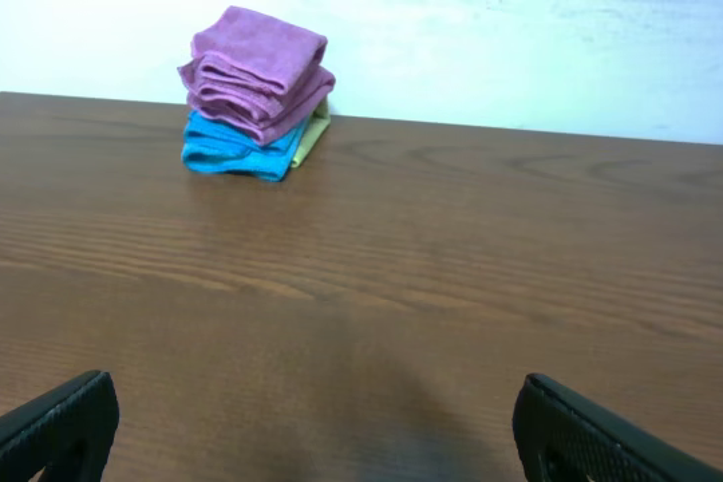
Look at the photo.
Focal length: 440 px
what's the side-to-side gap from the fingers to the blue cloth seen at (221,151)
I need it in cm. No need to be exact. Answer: 9 centimetres to the left
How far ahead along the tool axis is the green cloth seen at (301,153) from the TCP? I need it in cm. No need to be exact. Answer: 42 centimetres
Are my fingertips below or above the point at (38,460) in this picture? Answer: above
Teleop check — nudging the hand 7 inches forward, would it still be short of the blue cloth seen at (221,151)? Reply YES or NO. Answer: YES
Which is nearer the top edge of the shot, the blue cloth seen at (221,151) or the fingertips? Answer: the blue cloth seen at (221,151)
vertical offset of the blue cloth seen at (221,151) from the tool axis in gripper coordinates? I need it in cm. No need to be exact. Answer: 4 centimetres down
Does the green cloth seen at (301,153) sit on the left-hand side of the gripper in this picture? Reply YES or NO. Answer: YES
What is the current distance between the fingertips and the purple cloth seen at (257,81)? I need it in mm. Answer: 363 millimetres
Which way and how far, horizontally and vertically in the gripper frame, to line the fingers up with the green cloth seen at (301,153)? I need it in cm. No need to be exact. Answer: 1 centimetre to the left and 6 centimetres down
